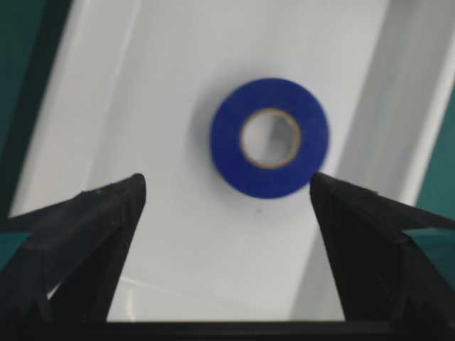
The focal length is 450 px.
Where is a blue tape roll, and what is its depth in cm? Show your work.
Position in the image: (283, 95)
Opposite edges: (269, 78), (269, 197)
Apparent span = 197 − 78 = 119 px
Real span ≈ 7.3 cm
Distance = focal length × real span / apparent span = 450 × 7.3 / 119 = 27.6 cm
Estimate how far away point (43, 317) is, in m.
0.094
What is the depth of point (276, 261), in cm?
30.2
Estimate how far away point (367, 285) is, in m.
0.129
